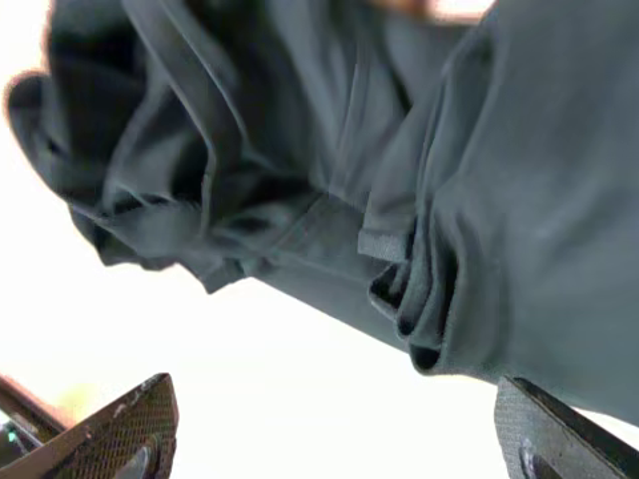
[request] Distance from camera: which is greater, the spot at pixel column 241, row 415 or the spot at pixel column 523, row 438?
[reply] the spot at pixel column 241, row 415
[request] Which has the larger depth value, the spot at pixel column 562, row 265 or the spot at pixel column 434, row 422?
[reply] the spot at pixel column 434, row 422
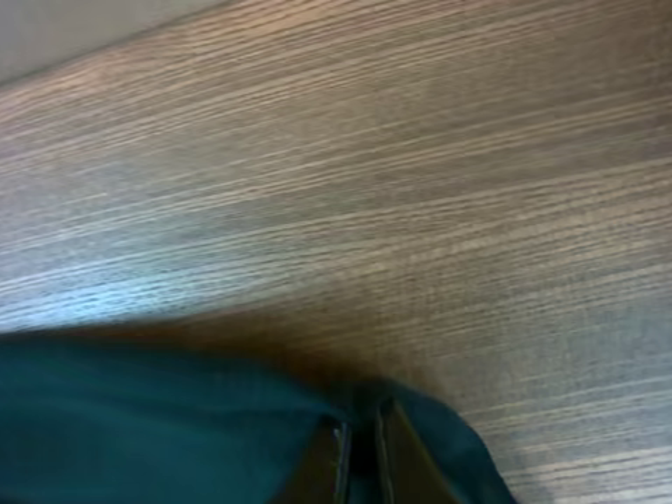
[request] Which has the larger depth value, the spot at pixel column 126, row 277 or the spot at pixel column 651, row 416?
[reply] the spot at pixel column 126, row 277
